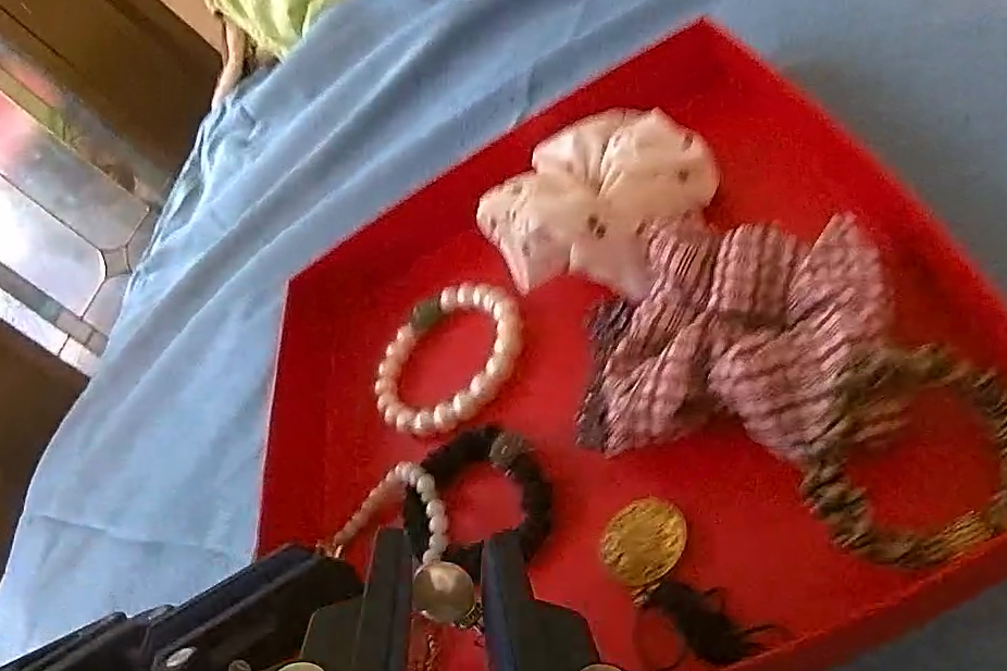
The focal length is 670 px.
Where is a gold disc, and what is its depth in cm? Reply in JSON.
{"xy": [643, 539], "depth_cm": 17.1}
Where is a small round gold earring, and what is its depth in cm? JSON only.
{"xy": [443, 587], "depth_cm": 12.0}
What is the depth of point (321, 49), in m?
0.55
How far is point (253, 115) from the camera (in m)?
0.61
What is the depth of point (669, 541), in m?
0.17
